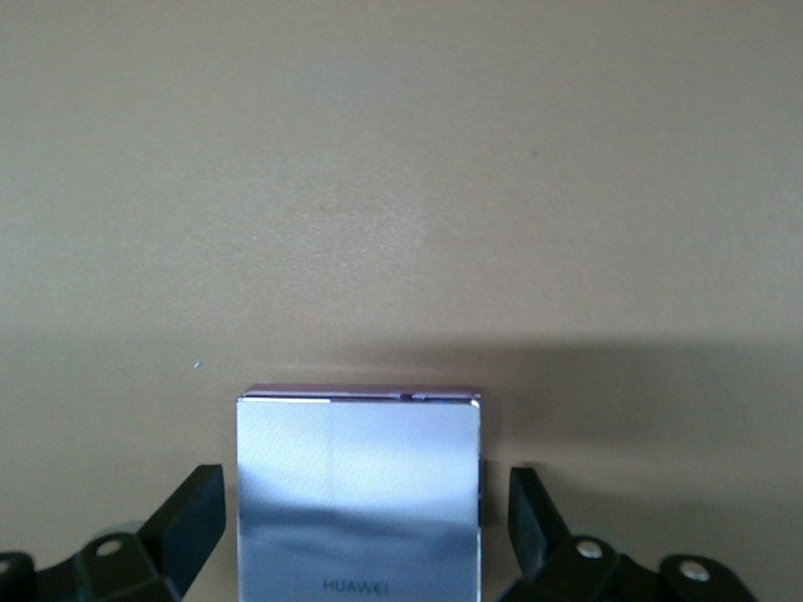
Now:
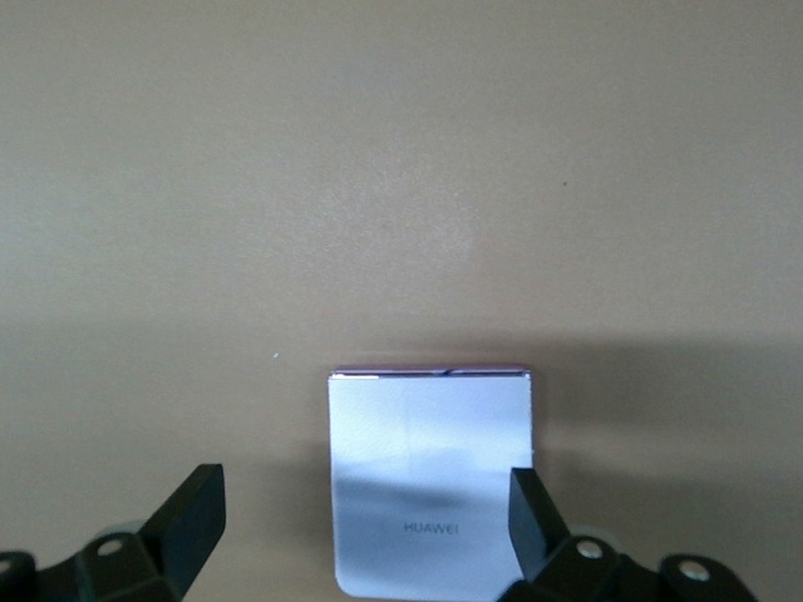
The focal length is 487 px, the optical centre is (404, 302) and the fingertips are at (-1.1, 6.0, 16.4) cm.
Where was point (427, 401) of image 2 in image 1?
[354, 432]
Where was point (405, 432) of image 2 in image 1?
[329, 465]
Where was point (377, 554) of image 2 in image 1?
out of view
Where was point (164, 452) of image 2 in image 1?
[70, 478]
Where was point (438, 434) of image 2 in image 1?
[369, 467]
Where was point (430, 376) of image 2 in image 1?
[360, 401]
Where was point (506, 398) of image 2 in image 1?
[449, 429]
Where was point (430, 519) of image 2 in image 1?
[355, 576]
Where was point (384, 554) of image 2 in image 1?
out of view
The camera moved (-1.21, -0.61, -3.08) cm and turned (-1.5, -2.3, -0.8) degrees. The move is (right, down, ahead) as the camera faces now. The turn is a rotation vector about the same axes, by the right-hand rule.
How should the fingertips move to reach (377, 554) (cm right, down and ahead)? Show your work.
In image 1: out of view, so can't triangulate
Estimated depth: about 17.4 cm
Right of the camera = (x - centre x) * depth / focal length = (377 - 404) * 17.4 / 487 = -1.0 cm
Down from the camera = (y - centre y) * depth / focal length = (554 - 302) * 17.4 / 487 = 9.0 cm
From the fingertips = (right, down, depth) - fingertips = (-1.0, 9.0, 17.4) - (-1.1, 6.0, 16.4) = (0.1, 3.0, 1.0) cm
Between the fingers? no
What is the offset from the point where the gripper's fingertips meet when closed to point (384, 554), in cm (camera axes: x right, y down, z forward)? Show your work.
In image 1: out of view, so can't triangulate
Estimated depth: about 17.4 cm
Right of the camera = (x - centre x) * depth / focal length = (384 - 404) * 17.4 / 487 = -0.7 cm
Down from the camera = (y - centre y) * depth / focal length = (554 - 302) * 17.4 / 487 = 9.0 cm
From the fingertips = (right, down, depth) - fingertips = (-0.7, 9.0, 17.4) - (-1.1, 6.0, 16.4) = (0.4, 3.0, 1.0) cm
Between the fingers? no
